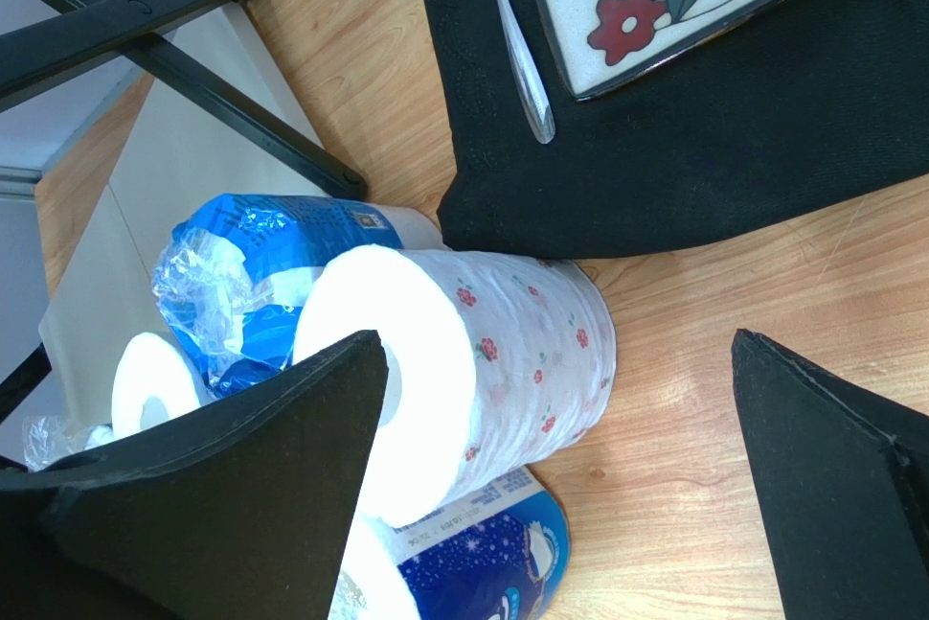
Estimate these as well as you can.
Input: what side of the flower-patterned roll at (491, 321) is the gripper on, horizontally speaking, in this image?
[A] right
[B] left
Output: A
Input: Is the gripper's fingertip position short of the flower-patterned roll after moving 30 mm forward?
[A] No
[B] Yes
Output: B
